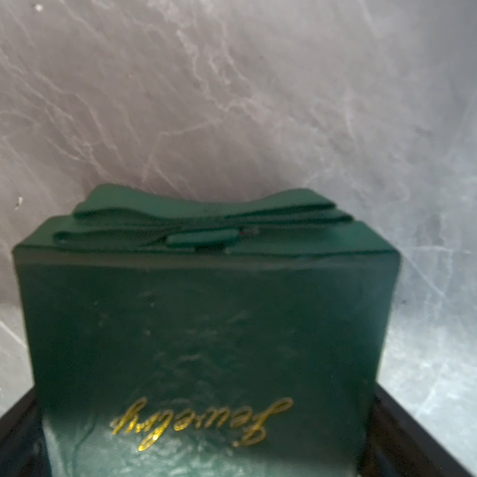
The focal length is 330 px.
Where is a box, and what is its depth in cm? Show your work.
Position in the image: (184, 424)
Endpoints: (29, 346), (381, 346)
Span in the image = 381 - 29 = 352 px
True span ~ 8.0 cm
Distance = focal length * true span / span in the image = 330 * 8.0 / 352 = 7.5 cm
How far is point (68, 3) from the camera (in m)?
0.091
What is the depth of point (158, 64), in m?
0.095
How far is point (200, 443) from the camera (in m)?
0.081
